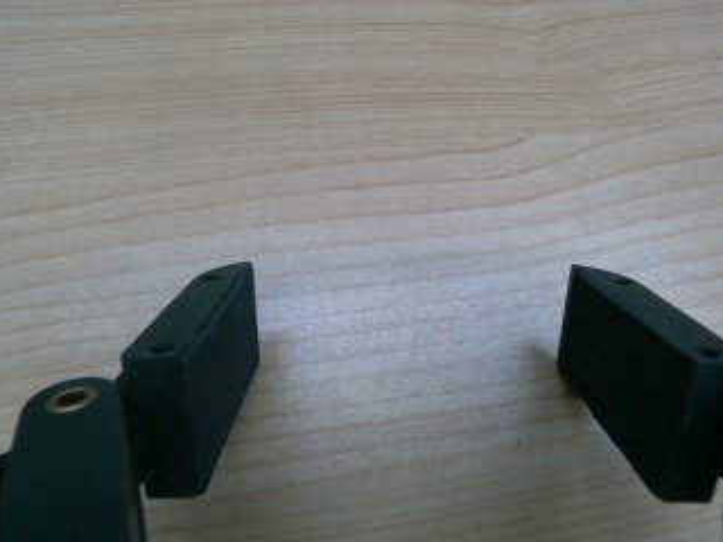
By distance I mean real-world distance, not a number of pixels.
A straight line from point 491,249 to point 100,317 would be 4 in long.
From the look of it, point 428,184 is 5 in from the camera.
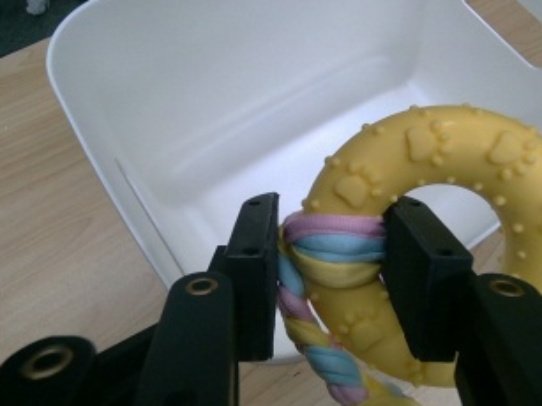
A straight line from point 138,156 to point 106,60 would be 3 in long.
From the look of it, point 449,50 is 12 in from the camera.
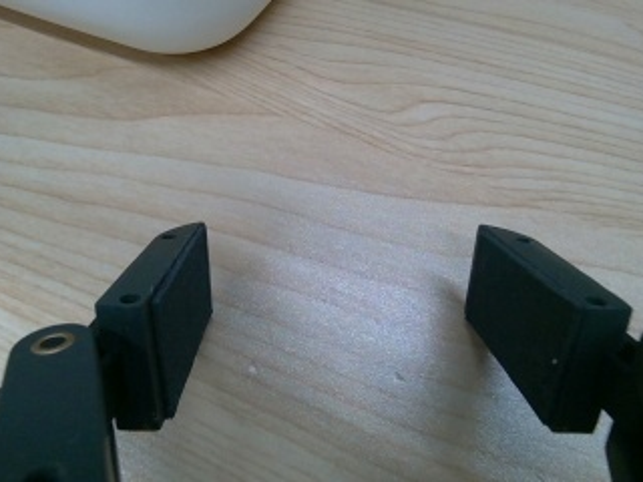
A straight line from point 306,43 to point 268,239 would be 3 in long.
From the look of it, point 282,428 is 4 in from the camera.
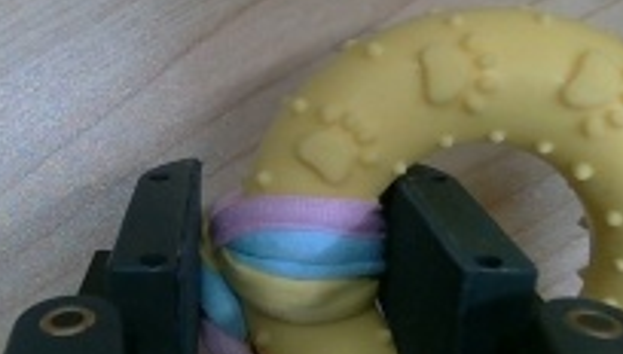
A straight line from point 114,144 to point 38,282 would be 1 in long.
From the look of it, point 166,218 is 3 in from the camera.
